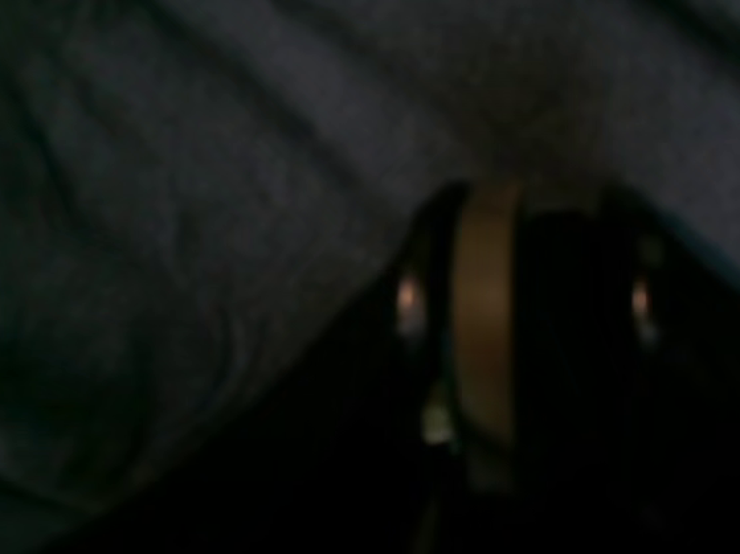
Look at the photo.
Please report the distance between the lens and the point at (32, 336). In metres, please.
0.20 m

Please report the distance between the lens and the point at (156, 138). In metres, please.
0.18 m

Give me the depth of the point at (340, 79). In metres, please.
0.14 m

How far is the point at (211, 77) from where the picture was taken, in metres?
0.17 m

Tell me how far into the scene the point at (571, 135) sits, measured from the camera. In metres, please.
0.12 m

